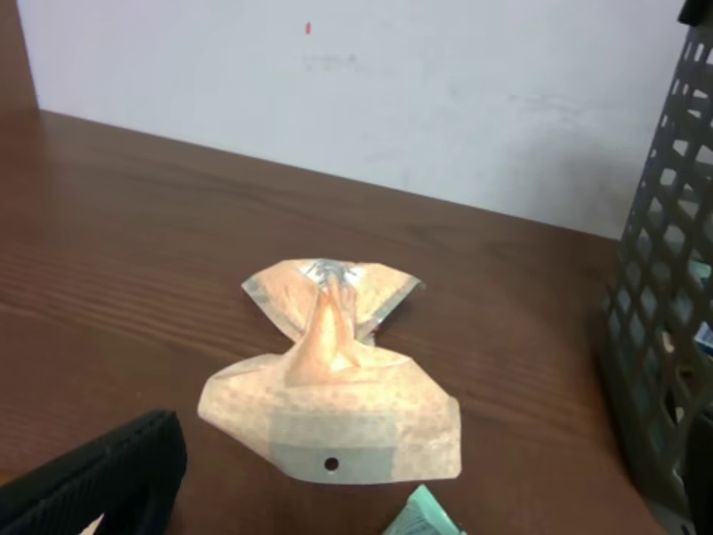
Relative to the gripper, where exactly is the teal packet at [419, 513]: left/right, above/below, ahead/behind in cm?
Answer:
0.5 centimetres right, then 15.1 centimetres down, then 9.7 centimetres forward
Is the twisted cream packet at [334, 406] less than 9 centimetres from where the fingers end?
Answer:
No
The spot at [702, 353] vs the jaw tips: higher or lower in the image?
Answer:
Higher
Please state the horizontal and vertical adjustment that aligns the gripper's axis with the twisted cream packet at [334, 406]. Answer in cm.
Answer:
4.1 centimetres left, then 10.8 centimetres down
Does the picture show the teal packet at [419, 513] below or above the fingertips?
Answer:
Below
